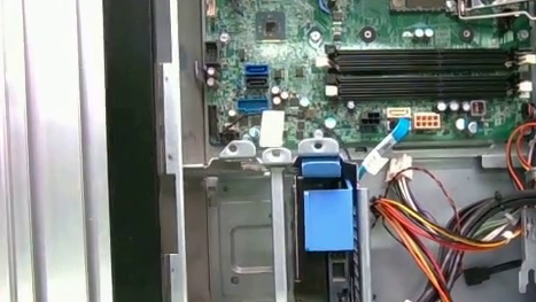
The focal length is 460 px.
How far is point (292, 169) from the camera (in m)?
0.198
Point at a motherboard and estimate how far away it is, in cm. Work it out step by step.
Position in the image: (341, 25)
Edges: (206, 25), (529, 25)
Span in the image = 529 − 206 = 323 px
Real span ≈ 24.3 cm
Distance from the camera = focal length × real span ÷ span in the image = 460 × 24.3 ÷ 323 = 34.6 cm
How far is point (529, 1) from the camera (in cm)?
32.6
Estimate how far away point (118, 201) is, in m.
0.174
